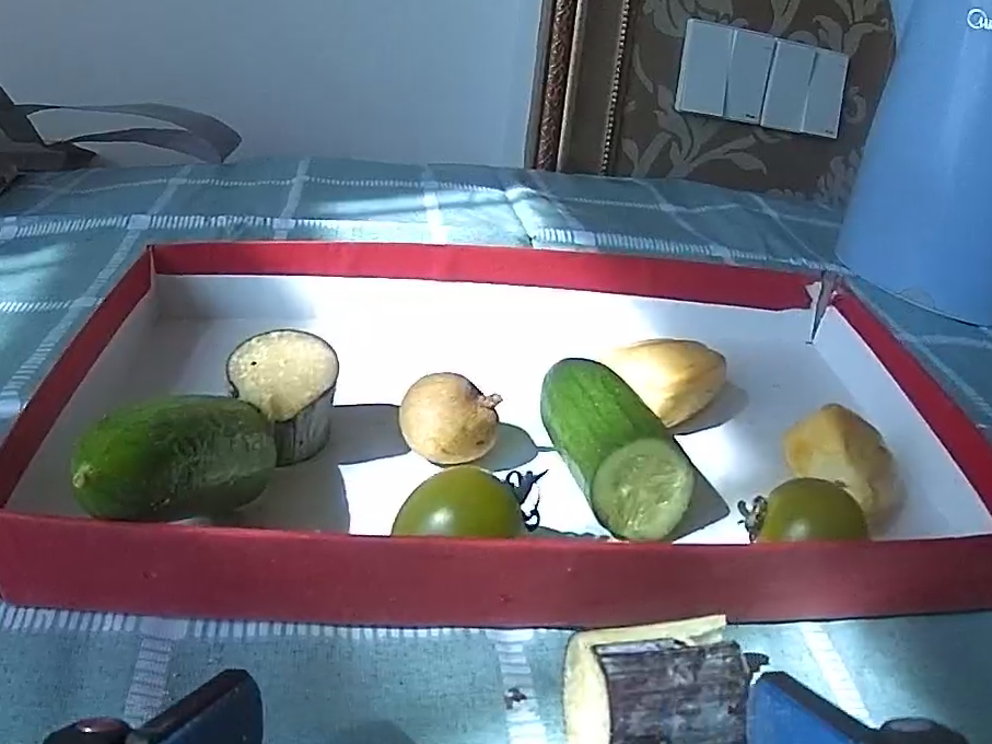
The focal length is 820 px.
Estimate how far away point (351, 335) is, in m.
0.326
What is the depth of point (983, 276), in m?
0.466
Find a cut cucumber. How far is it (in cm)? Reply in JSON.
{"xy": [618, 449], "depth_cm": 23.3}
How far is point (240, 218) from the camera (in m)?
0.445
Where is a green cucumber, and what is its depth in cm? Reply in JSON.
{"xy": [171, 457], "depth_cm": 18.1}
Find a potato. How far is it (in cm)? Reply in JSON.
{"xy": [666, 380], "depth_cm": 28.6}
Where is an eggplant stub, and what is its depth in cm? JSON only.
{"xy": [283, 378], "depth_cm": 23.9}
